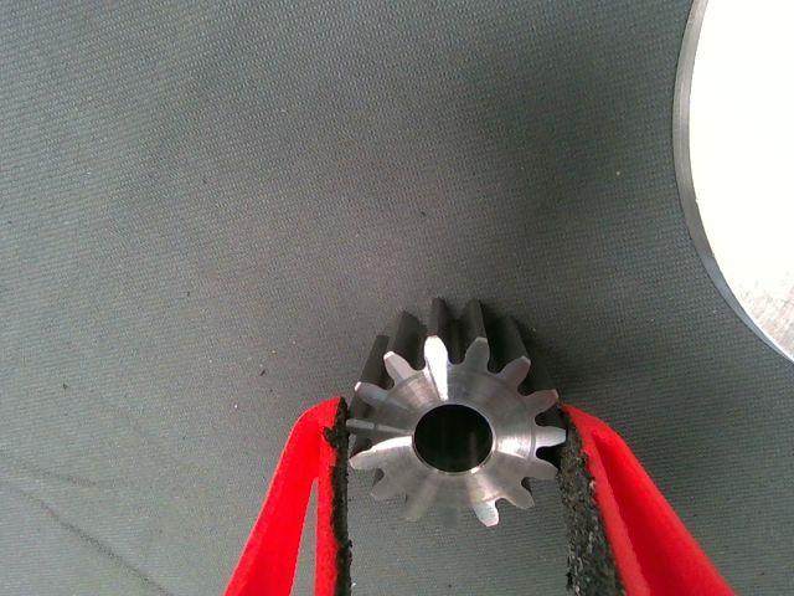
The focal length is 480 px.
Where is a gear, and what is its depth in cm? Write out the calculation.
Position in the image: (448, 428)
Edges: (353, 403), (534, 417)
Apparent size = √((534 - 353)² + (417 - 403)²) = 182 px
Real size ≈ 3.3 cm
Distance from the camera = focal length × real size / apparent size = 480 × 3.3 / 182 = 8.7 cm
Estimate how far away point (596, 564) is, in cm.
7.0
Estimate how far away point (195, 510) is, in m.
0.131
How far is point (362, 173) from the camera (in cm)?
10.2
